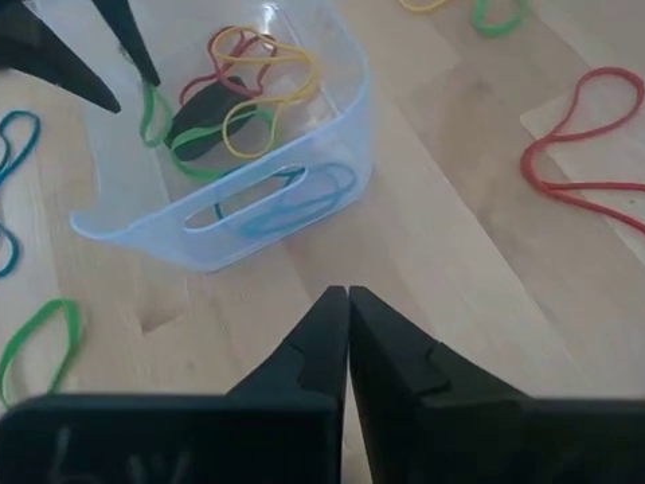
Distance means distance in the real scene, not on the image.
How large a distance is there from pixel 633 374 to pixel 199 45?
317 millimetres

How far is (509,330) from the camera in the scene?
0.198 m

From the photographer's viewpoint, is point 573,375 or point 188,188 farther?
point 188,188

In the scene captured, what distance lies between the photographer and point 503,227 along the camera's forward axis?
215mm

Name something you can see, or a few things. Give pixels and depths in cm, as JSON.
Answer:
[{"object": "bin", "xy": [238, 148], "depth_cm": 26.4}]

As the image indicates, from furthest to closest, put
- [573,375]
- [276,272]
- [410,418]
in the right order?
[276,272], [573,375], [410,418]

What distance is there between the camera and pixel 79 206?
0.284 m

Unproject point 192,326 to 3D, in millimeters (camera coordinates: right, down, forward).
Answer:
(-71, 46, 234)

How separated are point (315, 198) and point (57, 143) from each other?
0.218 meters

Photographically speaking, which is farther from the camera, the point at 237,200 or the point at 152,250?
the point at 237,200

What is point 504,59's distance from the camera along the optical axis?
0.814 ft

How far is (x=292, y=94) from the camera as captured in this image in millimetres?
267

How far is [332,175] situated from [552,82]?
5.24 inches

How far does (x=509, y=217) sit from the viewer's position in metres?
0.216

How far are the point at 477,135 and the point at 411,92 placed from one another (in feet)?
0.154

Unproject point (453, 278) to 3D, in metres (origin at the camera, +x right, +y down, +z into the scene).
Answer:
(0.062, 0.018, 0.212)

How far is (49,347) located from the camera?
0.250 meters

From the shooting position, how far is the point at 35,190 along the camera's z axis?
11.75 inches
